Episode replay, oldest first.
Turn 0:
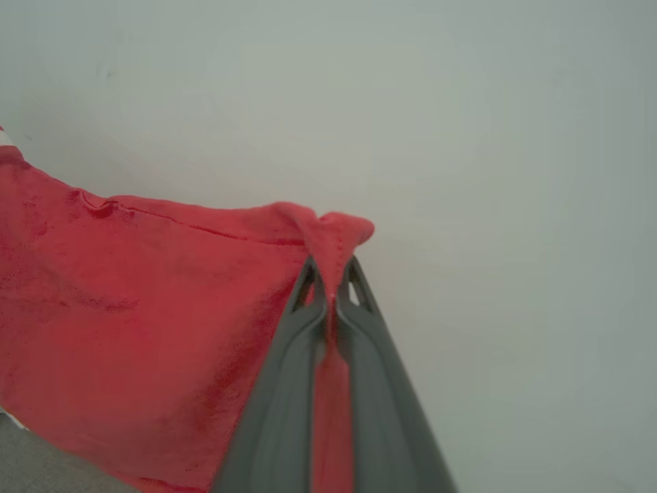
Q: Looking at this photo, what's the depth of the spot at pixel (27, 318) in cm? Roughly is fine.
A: 22 centimetres
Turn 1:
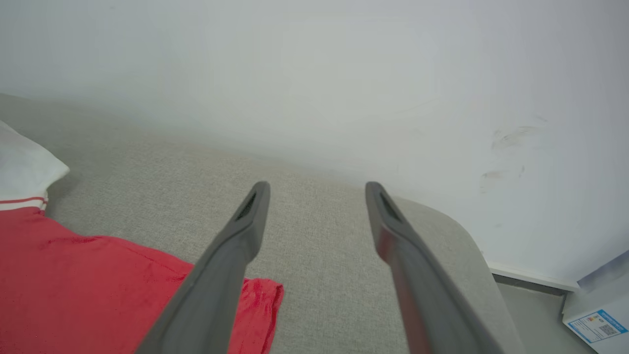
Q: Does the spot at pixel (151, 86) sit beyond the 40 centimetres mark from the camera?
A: yes
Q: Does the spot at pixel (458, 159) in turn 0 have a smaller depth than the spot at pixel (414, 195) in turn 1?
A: yes
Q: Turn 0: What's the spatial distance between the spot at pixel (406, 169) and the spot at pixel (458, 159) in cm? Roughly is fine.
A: 3 centimetres
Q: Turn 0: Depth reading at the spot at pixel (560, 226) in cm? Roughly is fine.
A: 22 centimetres
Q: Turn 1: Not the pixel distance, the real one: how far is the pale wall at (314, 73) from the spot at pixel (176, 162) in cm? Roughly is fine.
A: 30 centimetres
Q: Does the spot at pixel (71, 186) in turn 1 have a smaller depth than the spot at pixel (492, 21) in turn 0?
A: no
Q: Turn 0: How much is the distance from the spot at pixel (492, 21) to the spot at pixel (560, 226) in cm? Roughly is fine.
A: 14 centimetres
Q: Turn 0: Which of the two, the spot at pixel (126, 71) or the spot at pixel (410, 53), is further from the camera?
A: the spot at pixel (126, 71)
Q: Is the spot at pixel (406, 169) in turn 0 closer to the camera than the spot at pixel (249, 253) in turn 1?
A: no
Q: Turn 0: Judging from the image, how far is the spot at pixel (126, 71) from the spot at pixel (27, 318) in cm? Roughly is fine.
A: 20 centimetres
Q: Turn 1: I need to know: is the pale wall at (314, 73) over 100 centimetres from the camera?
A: no
